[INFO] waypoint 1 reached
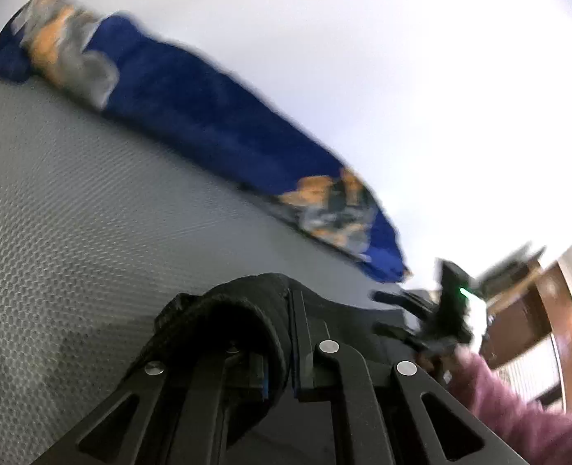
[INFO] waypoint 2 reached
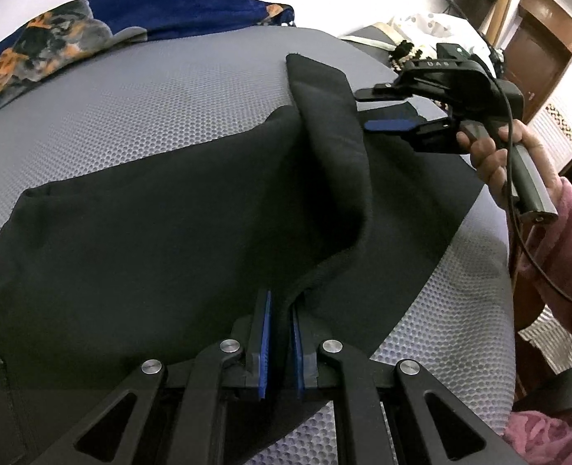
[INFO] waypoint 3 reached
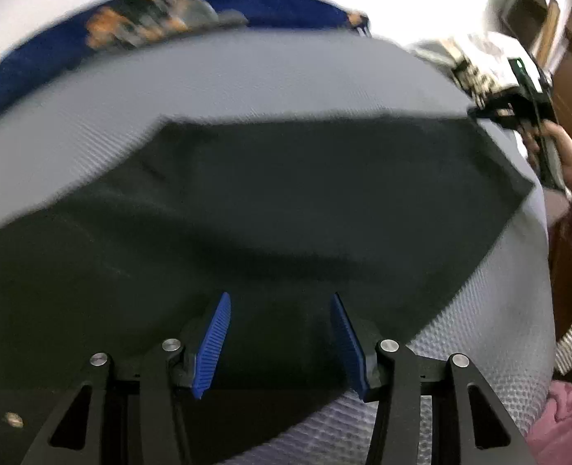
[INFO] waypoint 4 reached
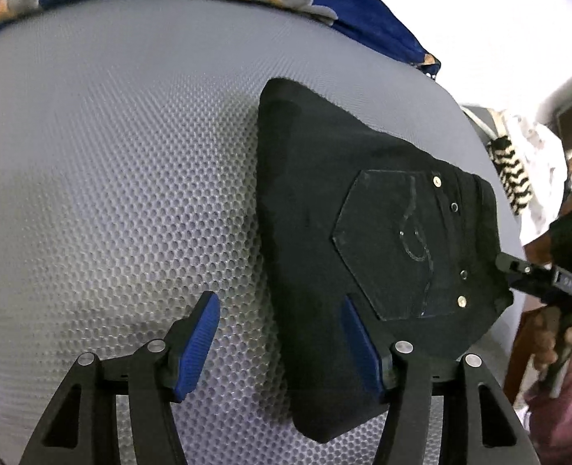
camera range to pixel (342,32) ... 363 mm.
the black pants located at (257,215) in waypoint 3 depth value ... 167 mm.
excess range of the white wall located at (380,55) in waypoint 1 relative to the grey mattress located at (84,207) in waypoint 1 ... 117 mm.
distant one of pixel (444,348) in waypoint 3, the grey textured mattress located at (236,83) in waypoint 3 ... The grey textured mattress located at (236,83) in waypoint 3.
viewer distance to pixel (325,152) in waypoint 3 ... 217 mm.
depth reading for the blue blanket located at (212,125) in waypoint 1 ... 219 mm.
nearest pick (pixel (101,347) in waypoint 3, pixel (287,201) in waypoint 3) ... Pixel (101,347) in waypoint 3.
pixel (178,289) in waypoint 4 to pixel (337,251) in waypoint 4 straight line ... 91 mm.
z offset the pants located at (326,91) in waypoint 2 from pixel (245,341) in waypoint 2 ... 187 mm.
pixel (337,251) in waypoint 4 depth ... 143 mm.
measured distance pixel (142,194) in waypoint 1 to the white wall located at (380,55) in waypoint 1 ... 340 mm.
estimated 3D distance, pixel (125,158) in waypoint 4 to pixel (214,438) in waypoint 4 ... 174 mm.
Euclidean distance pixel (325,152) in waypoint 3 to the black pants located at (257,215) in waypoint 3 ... 96 mm.
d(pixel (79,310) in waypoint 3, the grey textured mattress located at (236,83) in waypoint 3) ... 270 mm.
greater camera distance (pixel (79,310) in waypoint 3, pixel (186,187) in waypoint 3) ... Pixel (186,187) in waypoint 3.
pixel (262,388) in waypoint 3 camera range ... 110 mm.
